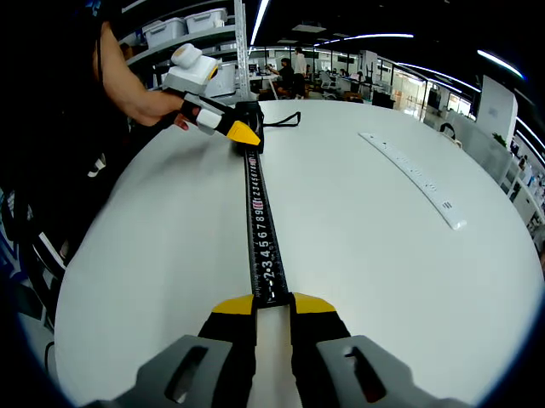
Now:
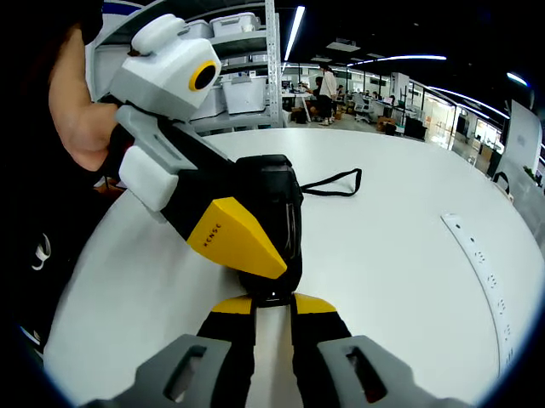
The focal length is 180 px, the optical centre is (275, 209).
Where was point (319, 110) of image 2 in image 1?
[287, 90]
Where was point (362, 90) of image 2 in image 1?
[329, 68]
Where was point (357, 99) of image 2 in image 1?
[324, 77]
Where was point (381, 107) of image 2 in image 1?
[348, 83]
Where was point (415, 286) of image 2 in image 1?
[329, 152]
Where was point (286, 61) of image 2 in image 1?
[252, 45]
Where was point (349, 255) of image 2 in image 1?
[290, 143]
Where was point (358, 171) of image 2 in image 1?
[298, 113]
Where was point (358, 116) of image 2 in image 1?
[325, 93]
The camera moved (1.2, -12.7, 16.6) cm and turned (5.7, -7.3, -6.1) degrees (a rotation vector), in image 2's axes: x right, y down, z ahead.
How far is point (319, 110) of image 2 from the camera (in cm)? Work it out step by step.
Same point in image 1: (287, 90)
Lens distortion: too large to triangulate
Depth ≈ 359.2 cm
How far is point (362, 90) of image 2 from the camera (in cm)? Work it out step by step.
Same point in image 1: (329, 68)
Lens distortion: too large to triangulate
Depth ≈ 447.4 cm
